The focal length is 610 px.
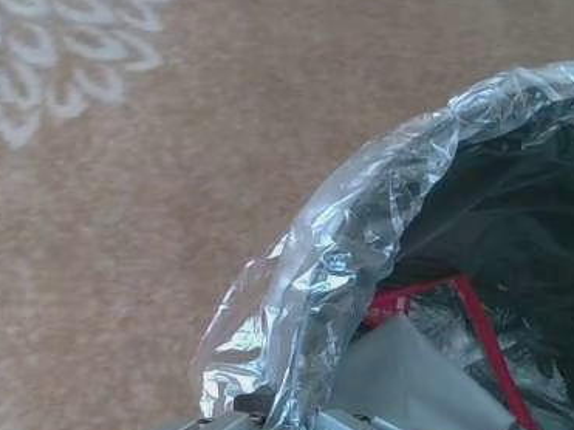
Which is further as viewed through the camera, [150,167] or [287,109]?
[287,109]

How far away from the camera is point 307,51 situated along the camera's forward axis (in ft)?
2.194

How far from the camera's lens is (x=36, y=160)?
518 mm

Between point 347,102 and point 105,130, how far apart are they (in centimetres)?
25.2

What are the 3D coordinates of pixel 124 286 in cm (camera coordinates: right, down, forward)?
(-13.5, 6.0, 49.4)

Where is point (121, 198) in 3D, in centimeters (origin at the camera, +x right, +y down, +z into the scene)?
(-14.5, -1.4, 52.8)

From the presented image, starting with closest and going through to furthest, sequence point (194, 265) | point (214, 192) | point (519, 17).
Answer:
1. point (194, 265)
2. point (214, 192)
3. point (519, 17)

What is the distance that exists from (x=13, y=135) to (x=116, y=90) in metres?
0.106

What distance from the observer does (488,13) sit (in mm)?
786

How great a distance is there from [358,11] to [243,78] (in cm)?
17.9

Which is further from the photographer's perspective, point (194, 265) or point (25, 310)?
point (194, 265)

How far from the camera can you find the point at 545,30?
2.642 ft

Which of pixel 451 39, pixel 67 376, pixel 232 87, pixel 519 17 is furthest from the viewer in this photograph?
pixel 519 17

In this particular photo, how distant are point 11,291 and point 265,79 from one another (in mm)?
325

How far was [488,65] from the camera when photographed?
29.27 inches

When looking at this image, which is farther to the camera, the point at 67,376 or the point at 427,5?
the point at 427,5

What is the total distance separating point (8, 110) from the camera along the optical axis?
530 millimetres

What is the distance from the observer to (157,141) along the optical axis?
0.564 metres

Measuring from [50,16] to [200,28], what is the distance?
0.148 metres

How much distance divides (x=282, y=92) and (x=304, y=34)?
0.279 feet

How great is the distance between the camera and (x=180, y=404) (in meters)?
0.465

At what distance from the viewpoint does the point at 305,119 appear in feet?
2.061

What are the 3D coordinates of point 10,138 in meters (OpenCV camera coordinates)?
(-0.241, -0.067, 0.520)
